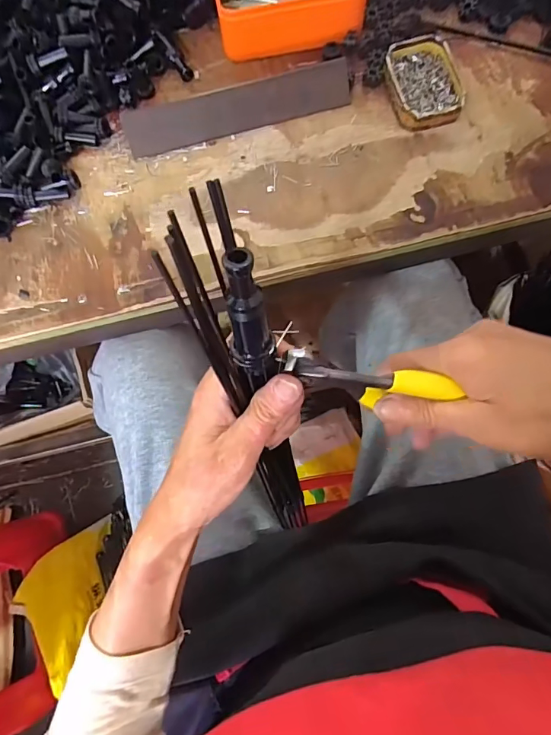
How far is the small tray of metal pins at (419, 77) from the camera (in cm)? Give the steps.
Edge pixels: (410, 39), (435, 127)
Real span: about 8.6 cm
Apparent span = sqrt((435 - 410)^2 + (127 - 39)^2) = 91 px
Focal length: about 440 px
Depth = focal length * real span / apparent span = 440 * 8.6 / 91 = 41.6 cm
